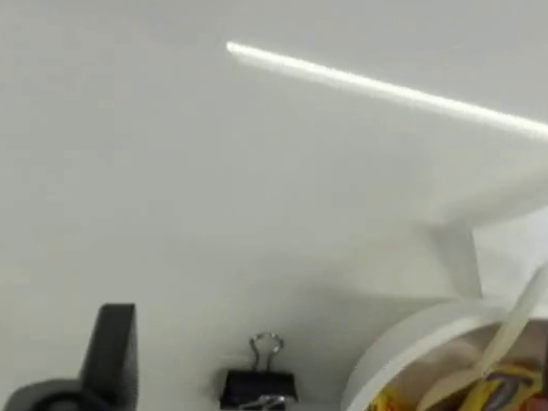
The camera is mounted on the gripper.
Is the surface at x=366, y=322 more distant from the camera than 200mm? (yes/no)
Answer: yes
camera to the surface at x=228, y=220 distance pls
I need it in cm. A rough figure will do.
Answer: 32cm
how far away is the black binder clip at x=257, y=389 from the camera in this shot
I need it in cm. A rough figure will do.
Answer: 35cm
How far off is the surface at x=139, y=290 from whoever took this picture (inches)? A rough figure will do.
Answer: 13in
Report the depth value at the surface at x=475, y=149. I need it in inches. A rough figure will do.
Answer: 13in
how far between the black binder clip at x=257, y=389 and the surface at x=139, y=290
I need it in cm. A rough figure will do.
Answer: 7cm
